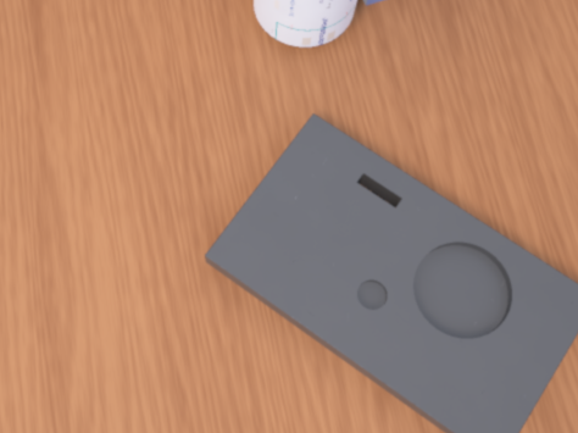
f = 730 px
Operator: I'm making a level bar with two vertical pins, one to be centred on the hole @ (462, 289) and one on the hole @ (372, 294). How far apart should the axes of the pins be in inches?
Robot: about 1.6 inches
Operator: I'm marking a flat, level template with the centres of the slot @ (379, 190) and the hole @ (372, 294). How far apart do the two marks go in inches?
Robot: about 2.0 inches
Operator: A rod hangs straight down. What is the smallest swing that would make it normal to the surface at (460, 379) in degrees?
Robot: about 0 degrees
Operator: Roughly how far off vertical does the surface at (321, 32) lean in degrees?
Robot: about 0 degrees
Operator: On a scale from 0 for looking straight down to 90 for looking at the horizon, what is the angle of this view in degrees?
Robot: about 18 degrees
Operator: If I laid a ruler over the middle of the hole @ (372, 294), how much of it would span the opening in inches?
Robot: about 0.5 inches
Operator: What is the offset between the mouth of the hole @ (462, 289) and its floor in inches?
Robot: about 0.2 inches
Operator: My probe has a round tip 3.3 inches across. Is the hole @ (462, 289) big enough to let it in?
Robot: no
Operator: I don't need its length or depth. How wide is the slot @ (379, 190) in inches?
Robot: about 0.2 inches
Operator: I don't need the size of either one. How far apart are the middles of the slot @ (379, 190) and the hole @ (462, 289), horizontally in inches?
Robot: about 2.3 inches
